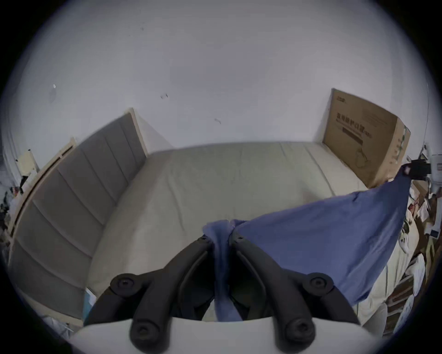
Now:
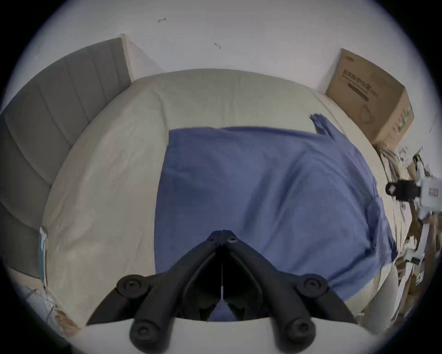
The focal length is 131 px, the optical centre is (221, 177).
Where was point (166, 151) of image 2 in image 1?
hidden
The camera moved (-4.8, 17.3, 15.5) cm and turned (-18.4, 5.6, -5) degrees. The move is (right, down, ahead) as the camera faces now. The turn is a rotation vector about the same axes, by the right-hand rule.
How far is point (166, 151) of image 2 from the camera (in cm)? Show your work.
Same point in image 1: hidden, so can't triangulate
Depth by eye ≈ 24.2 cm
